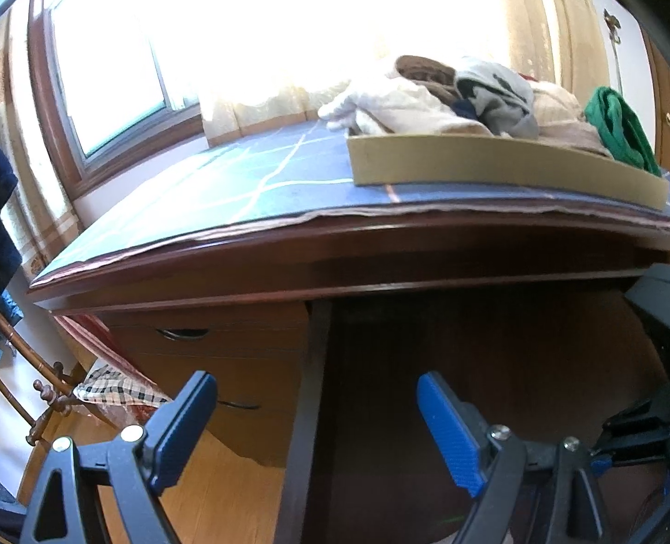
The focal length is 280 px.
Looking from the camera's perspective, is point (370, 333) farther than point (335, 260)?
Yes

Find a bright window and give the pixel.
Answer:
(107, 85)

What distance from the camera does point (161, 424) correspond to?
0.065 m

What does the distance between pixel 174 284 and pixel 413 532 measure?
0.238 m

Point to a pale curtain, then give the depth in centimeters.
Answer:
(259, 98), 57.9 centimeters

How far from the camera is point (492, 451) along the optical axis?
6.1cm

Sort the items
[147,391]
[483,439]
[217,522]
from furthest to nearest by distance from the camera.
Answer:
1. [147,391]
2. [217,522]
3. [483,439]

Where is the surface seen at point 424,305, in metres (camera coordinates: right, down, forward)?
(0.094, 0.034, 0.286)

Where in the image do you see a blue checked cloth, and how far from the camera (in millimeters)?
(241, 186), 219 millimeters

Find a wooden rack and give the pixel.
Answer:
(24,352)

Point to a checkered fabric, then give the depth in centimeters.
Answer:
(116, 389), 66.5 centimeters

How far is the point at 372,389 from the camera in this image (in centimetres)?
21.8

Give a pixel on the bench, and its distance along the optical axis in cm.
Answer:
(278,260), 15.3 cm

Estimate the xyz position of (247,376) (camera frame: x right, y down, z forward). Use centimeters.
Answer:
(-10.4, 12.4, 31.2)

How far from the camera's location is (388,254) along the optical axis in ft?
0.484

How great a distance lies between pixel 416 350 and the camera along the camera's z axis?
24.4cm

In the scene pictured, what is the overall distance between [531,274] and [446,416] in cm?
12.0

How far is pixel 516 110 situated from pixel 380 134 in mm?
118

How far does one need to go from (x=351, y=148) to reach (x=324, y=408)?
0.487ft

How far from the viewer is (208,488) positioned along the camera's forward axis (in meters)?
0.598

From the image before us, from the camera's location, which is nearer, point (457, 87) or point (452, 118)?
point (452, 118)

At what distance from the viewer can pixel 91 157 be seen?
2.407ft

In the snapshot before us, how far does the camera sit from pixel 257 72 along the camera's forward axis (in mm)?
532
